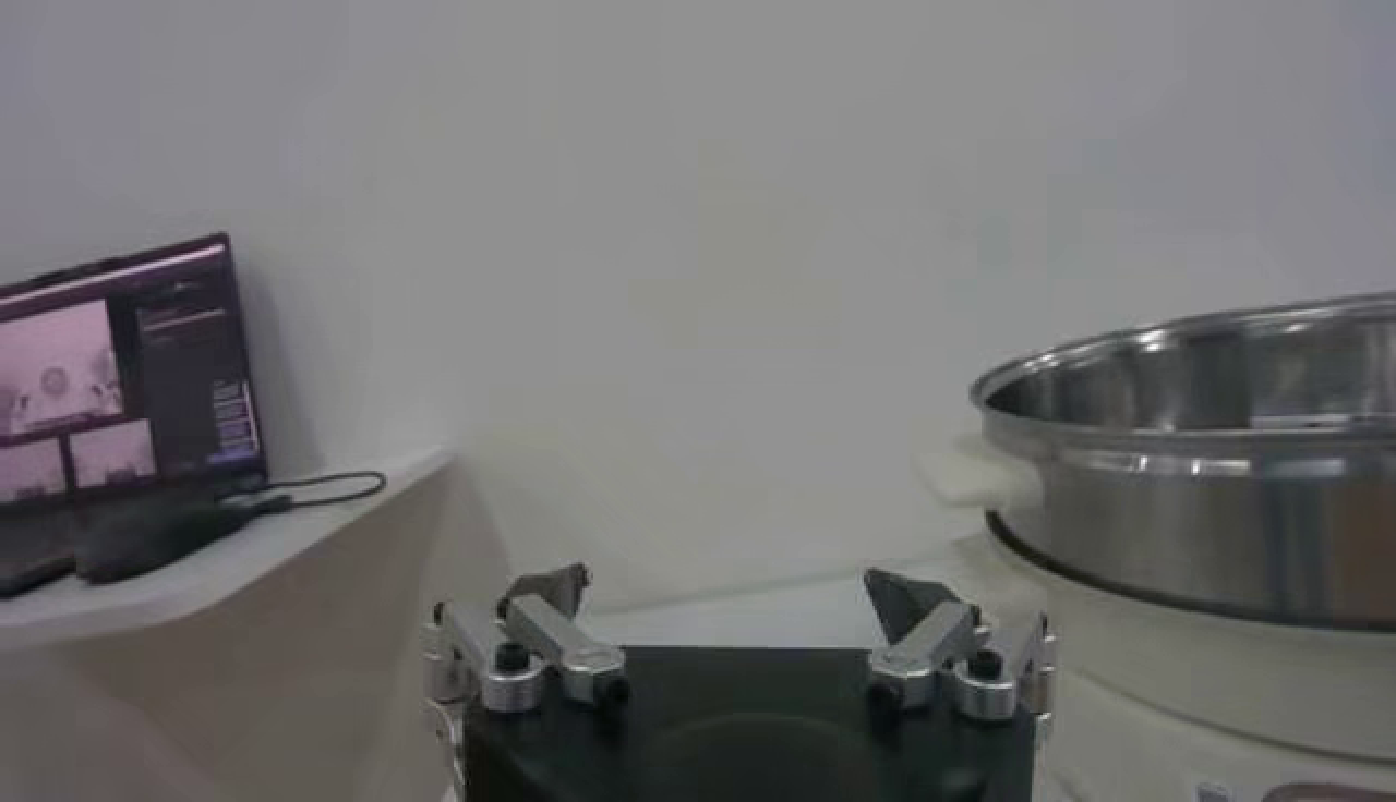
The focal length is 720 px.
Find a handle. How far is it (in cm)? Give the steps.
Position in the image: (982, 478)
Opposite edges: (919, 471), (1035, 471)
Span in the image = 1035 - 919 = 116 px
Actual span ≈ 6.0 cm
Depth = focal length · actual span / span in the image = 720 · 6.0 / 116 = 37.2 cm
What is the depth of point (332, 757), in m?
0.830
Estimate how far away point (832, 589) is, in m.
0.695
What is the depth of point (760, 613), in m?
0.685
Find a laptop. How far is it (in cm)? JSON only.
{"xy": [127, 408], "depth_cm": 76.6}
